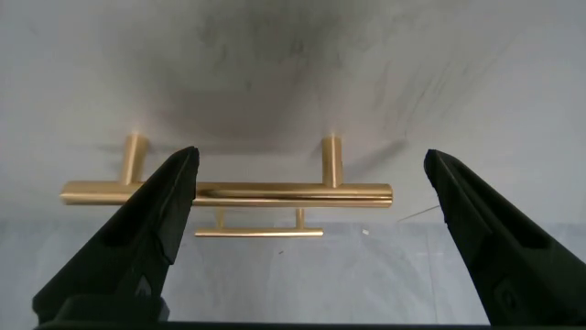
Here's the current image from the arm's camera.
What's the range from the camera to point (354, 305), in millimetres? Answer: around 523 millimetres
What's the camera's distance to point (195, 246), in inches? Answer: around 21.3 inches
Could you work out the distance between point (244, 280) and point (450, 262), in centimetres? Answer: around 37.7 centimetres
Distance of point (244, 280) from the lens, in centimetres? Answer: around 52.8 centimetres
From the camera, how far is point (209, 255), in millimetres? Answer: around 538 millimetres
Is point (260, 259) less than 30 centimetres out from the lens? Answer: no
